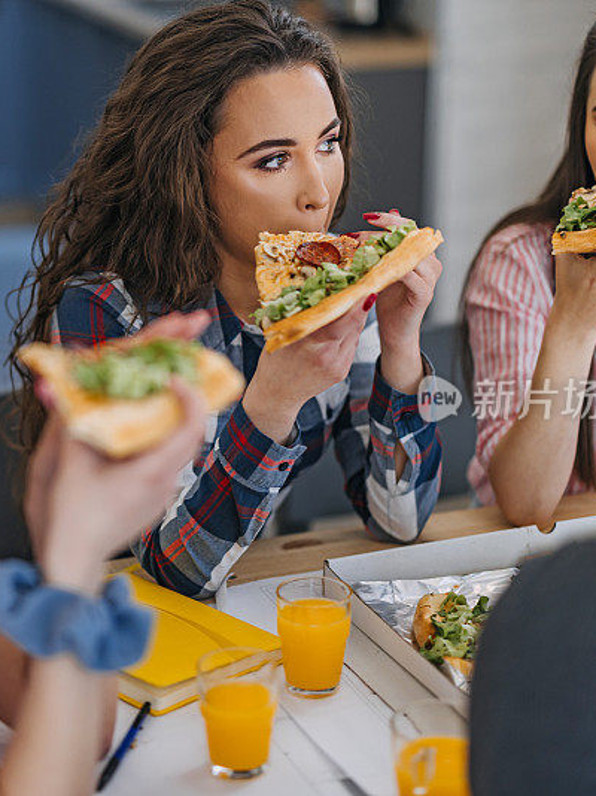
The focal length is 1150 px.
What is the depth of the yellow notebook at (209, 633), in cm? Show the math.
Opposite edges: (125, 571), (280, 657)
Actual size parallel to the image plane ≈ 21.9 cm
Apparent size = √((280 − 125)² + (657 − 571)²) = 177 px
Depth = focal length × actual size ÷ apparent size = 1150 × 21.9 ÷ 177 = 142.3 cm
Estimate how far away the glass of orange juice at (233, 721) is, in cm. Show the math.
Opposite edges: (237, 647), (237, 779)
Actual size parallel to the image plane ≈ 13.7 cm
Apparent size = 779 − 647 = 132 px
Depth = focal length × actual size ÷ apparent size = 1150 × 13.7 ÷ 132 = 119.4 cm
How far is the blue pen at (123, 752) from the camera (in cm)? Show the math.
Opposite edges: (150, 703), (97, 791)
Actual size parallel to the image plane ≈ 11.0 cm
Apparent size = √((150 − 97)² + (791 − 703)²) = 103 px
Depth = focal length × actual size ÷ apparent size = 1150 × 11.0 ÷ 103 = 122.8 cm
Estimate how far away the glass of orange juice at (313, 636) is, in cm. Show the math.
Opposite edges: (315, 575), (315, 697)
Actual size parallel to the image plane ≈ 14.3 cm
Apparent size = 697 − 575 = 122 px
Depth = focal length × actual size ÷ apparent size = 1150 × 14.3 ÷ 122 = 134.8 cm
